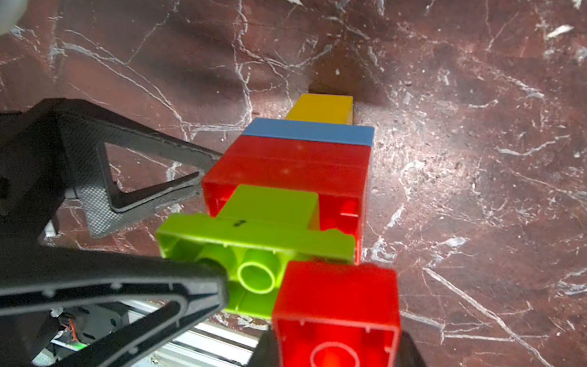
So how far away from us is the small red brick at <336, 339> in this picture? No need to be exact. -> Maybe 4 inches.
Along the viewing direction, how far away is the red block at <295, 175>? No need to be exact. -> Depth: 6 inches.
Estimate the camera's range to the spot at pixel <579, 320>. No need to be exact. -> 10 inches from the camera.
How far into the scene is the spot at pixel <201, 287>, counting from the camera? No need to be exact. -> Close to 5 inches.
